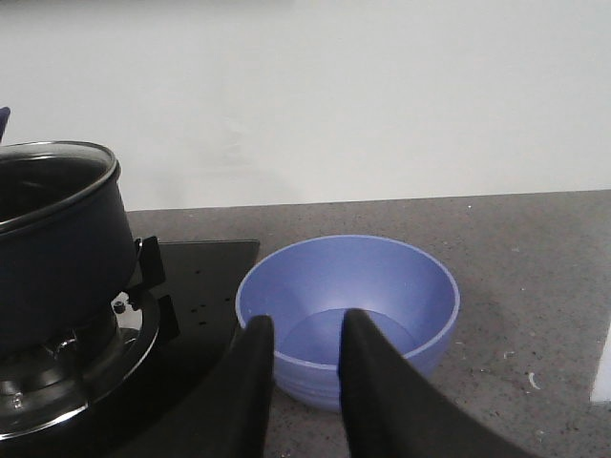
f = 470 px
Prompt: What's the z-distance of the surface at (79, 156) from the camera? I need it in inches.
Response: 15.3 inches.

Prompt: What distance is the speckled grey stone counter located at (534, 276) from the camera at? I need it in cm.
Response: 43.7 centimetres.

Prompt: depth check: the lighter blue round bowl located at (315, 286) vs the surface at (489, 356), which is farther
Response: The lighter blue round bowl located at (315, 286).

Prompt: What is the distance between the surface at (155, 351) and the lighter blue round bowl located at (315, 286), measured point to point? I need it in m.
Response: 0.140 metres.

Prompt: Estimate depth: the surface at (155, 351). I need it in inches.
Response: 14.7 inches.

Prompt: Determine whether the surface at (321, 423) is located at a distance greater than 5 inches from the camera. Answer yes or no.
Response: Yes.

